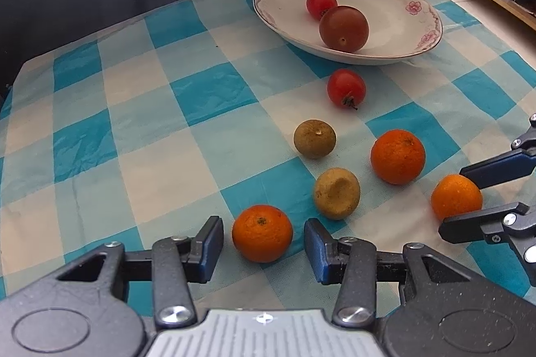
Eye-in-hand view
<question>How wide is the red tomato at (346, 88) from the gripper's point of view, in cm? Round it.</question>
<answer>about 3cm</answer>
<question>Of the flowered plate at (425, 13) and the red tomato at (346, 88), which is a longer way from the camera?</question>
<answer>the flowered plate</answer>
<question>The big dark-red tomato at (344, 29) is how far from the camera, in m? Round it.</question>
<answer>about 0.23m</answer>
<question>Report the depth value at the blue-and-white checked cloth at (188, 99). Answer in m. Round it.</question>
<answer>about 0.24m</answer>
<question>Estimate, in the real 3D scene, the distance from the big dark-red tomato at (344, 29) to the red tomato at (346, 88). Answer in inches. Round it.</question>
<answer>about 2in</answer>
